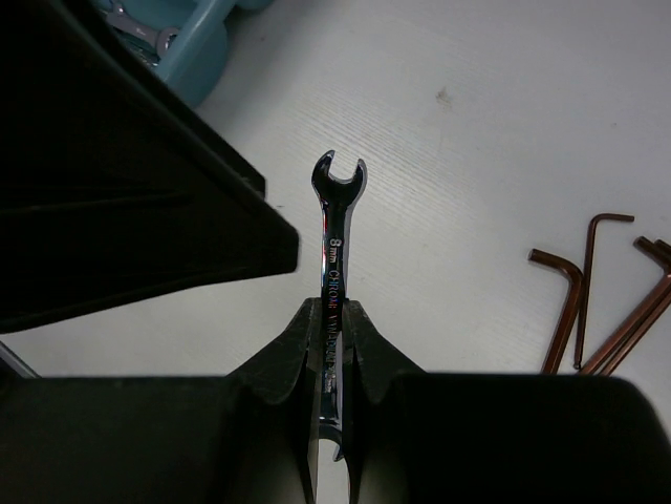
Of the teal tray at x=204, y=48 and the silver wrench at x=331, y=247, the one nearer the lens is the silver wrench.
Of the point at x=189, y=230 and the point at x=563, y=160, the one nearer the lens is the point at x=189, y=230.
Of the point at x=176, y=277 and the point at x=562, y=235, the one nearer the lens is the point at x=176, y=277.
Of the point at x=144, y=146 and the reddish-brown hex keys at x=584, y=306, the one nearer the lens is the point at x=144, y=146.
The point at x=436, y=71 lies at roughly 37.2 centimetres from the camera.
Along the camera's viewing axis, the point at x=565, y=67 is 34.9 centimetres out.
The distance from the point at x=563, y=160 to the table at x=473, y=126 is 7.9 centimetres.
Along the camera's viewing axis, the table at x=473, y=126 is 35.9 centimetres out.
